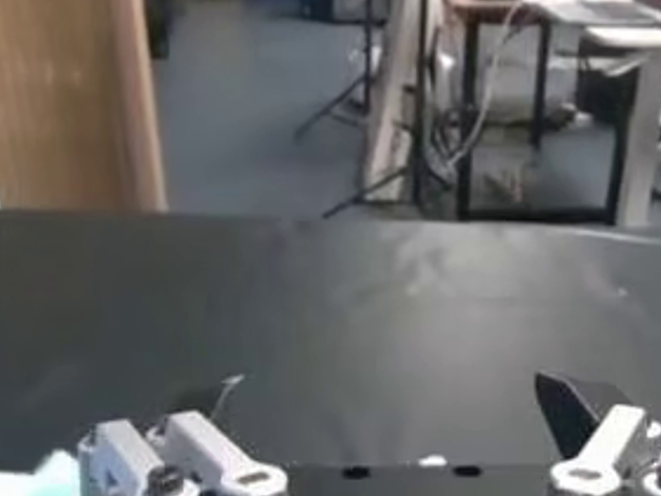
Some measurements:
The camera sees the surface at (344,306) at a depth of 0.54 m.
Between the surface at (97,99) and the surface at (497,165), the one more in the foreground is the surface at (97,99).
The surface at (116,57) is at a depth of 2.01 m.
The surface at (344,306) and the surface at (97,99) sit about 1.68 m from each other.
